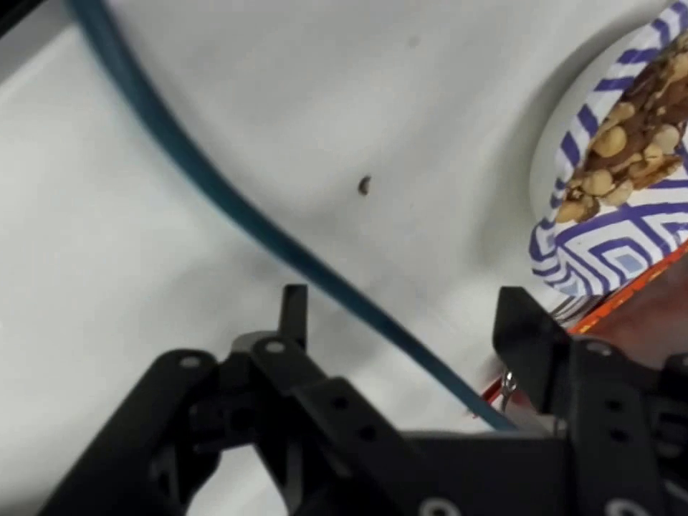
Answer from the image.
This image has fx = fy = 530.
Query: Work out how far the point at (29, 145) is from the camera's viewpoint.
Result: The point at (29, 145) sits about 5.5 in away.
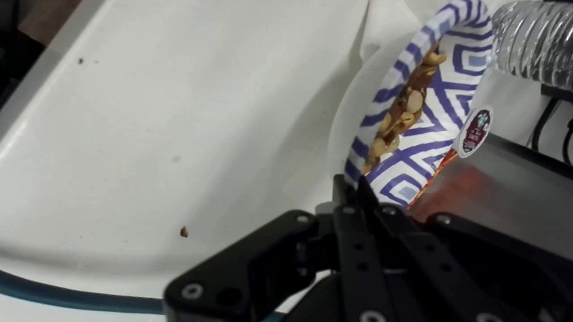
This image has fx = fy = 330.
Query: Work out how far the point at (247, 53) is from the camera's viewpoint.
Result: The point at (247, 53) sits about 7.0 in away.
